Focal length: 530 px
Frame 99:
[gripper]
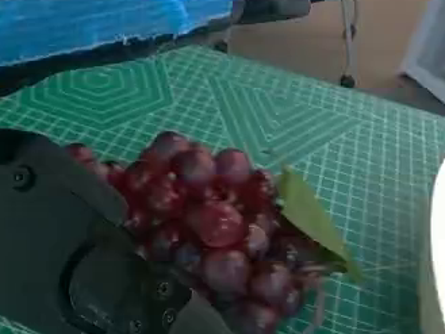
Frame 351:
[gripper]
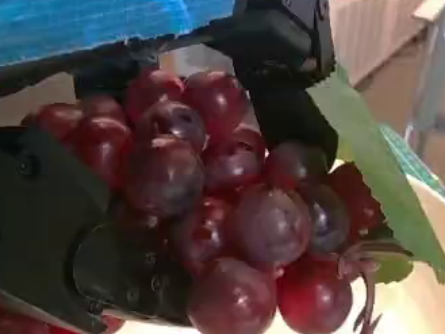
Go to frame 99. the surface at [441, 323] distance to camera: 7.9 inches
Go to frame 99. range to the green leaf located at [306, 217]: 9.6 inches
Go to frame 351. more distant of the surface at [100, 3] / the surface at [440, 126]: the surface at [440, 126]
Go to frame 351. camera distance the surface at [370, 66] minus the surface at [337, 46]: 13.5 inches
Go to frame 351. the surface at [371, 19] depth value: 79.9 inches
